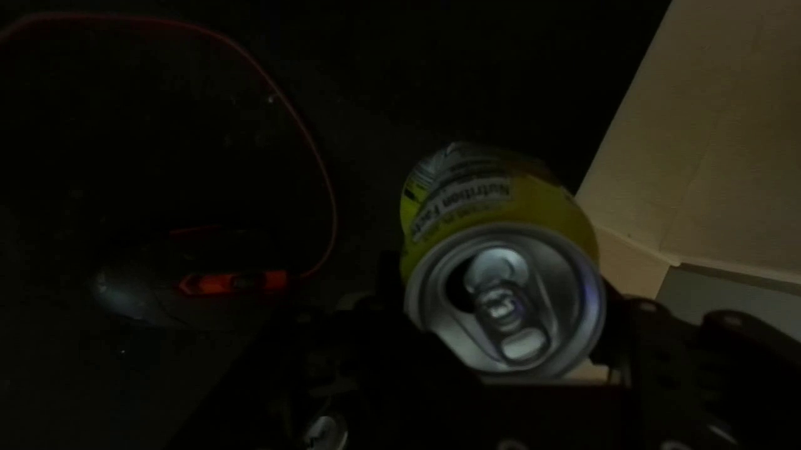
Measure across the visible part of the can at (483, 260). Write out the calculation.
Real span: about 5.5 cm
Edge pixels: (401, 260), (596, 260)
Span in the image = 596 - 401 = 195 px
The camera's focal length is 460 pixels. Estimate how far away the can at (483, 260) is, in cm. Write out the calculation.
Depth = focal length * real span / span in the image = 460 * 5.5 / 195 = 13.0 cm
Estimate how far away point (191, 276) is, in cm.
26.3
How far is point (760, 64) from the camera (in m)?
0.323
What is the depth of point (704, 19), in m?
0.325
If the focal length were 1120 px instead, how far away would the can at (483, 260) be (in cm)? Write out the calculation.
Depth = focal length * real span / span in the image = 1120 * 5.5 / 195 = 31.6 cm
